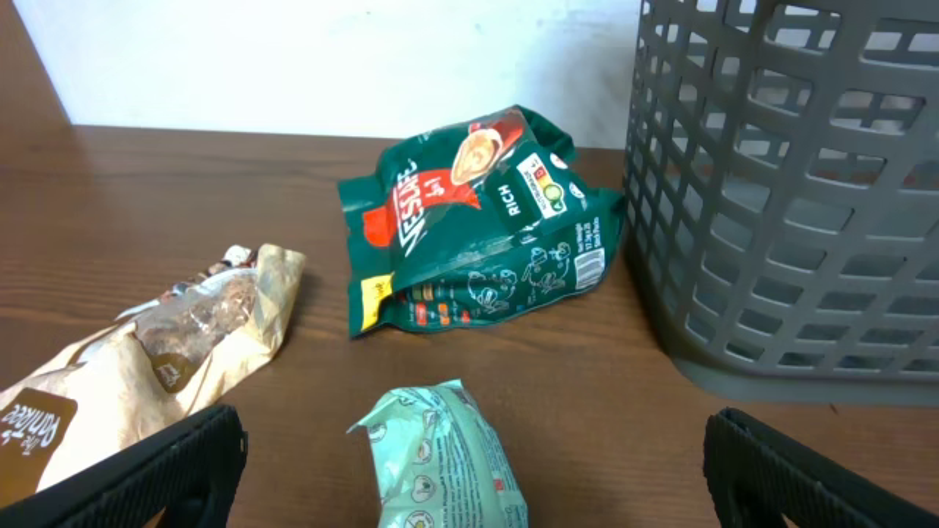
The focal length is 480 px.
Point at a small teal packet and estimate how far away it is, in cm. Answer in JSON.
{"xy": [448, 486], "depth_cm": 20.1}
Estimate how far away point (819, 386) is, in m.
0.28
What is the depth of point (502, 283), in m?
0.32
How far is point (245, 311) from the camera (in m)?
0.31
